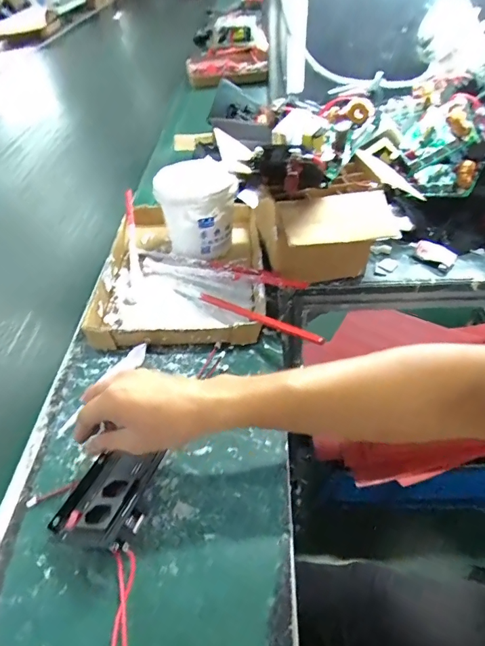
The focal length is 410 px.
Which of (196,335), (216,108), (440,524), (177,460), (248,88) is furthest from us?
(248,88)

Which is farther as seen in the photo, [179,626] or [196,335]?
[196,335]

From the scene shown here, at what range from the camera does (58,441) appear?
1.467ft

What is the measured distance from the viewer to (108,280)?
62.2 centimetres

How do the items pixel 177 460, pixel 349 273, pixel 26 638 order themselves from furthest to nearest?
pixel 349 273, pixel 177 460, pixel 26 638

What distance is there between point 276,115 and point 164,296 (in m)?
0.429

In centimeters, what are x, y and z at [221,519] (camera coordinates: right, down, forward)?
(-2.0, 18.6, 38.6)

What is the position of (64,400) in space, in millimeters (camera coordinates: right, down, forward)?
(-214, 93, 490)

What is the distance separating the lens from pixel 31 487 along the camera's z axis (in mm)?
418

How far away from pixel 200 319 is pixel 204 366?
86 mm

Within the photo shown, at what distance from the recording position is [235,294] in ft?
2.016

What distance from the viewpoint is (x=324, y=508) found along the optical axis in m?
1.065

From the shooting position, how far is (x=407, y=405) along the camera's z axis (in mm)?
330

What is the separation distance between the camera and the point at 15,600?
0.346 metres

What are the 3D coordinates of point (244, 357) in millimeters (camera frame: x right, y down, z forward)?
(3, 45, 525)

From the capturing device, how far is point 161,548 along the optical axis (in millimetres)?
373

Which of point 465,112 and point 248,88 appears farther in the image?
point 248,88

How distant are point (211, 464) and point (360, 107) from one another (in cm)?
57.1

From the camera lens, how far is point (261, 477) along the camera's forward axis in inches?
16.26

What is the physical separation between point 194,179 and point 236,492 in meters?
0.476

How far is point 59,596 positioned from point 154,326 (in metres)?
0.323

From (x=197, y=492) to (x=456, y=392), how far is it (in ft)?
0.838

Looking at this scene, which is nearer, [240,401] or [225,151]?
[240,401]
